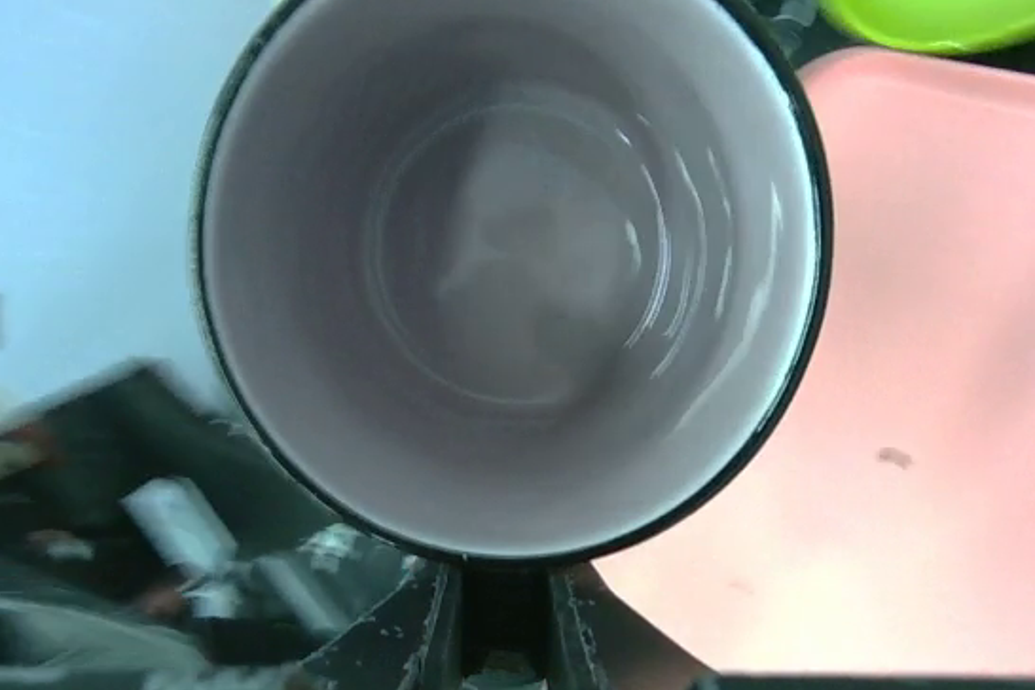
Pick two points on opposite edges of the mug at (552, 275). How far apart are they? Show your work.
Physical size ~ 8.0 cm
Edges: (198, 275), (827, 275)
Size in pixels = 827 - 198 = 629 px
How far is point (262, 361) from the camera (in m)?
0.101
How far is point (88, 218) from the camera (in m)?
0.613
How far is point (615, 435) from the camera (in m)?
0.124
